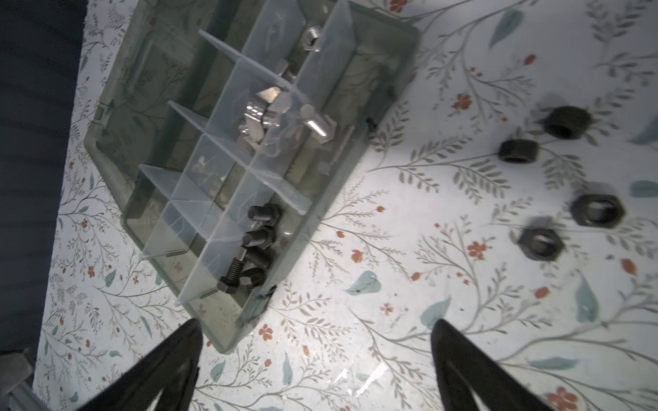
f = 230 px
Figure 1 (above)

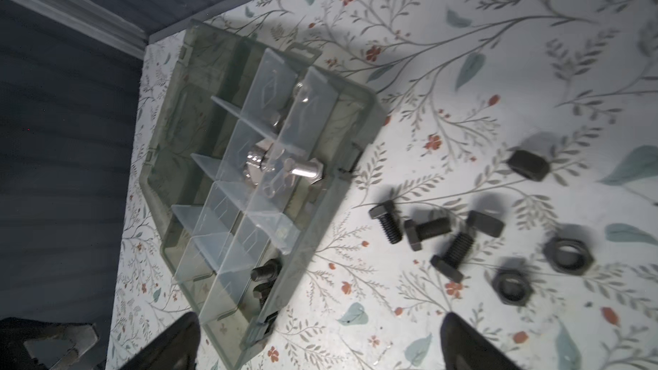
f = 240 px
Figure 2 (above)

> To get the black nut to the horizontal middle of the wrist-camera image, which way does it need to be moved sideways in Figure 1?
left
